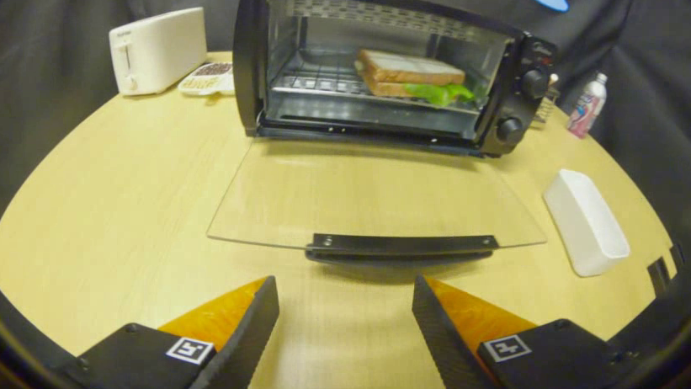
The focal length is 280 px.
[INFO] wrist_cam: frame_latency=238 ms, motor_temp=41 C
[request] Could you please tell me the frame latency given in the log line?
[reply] 238 ms
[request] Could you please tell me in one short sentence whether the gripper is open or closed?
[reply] The gripper is open, with a clear gap between its two fingers.
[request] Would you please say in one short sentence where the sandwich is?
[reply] The sandwich is on the rack inside the toaster oven.
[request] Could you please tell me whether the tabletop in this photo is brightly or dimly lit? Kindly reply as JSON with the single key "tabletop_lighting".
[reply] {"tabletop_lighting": "bright"}
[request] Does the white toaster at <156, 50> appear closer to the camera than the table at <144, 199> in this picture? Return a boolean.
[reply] false
